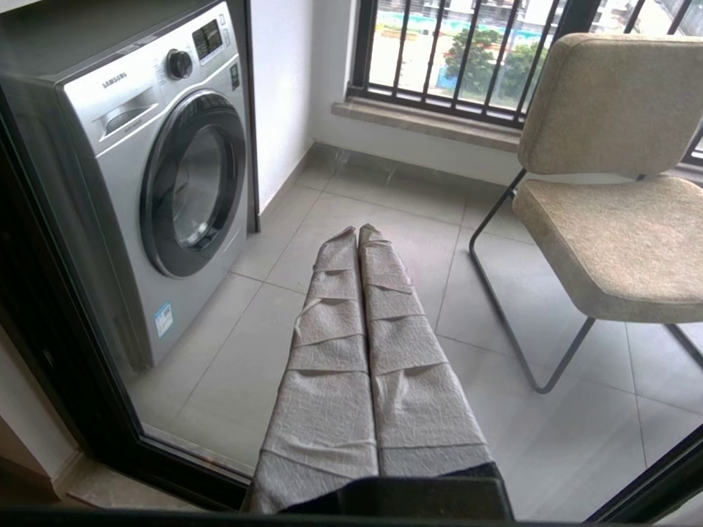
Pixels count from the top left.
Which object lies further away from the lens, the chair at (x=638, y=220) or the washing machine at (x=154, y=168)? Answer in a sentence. The chair is the more distant one.
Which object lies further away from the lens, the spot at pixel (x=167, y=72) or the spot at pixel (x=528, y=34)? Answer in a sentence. The spot at pixel (x=528, y=34) is the more distant one.
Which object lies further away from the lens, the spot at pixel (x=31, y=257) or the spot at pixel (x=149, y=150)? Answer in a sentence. The spot at pixel (x=149, y=150) is the more distant one.
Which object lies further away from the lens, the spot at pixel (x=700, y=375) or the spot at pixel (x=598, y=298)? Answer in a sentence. The spot at pixel (x=700, y=375) is the more distant one.
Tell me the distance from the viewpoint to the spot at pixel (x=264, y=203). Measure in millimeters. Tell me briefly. About 1732 mm.
